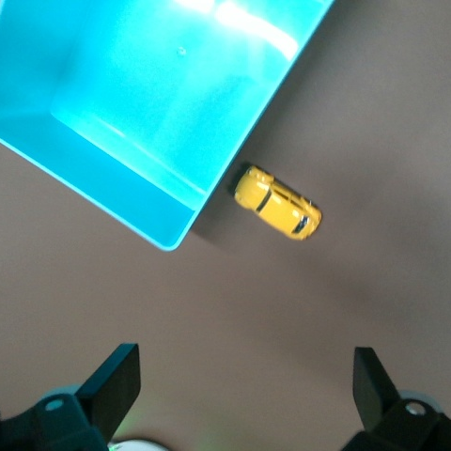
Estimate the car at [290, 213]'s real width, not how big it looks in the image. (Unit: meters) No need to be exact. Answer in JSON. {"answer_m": 0.05}
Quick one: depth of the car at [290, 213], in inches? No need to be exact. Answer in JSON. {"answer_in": 16}
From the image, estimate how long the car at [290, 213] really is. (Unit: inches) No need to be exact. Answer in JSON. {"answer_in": 4}
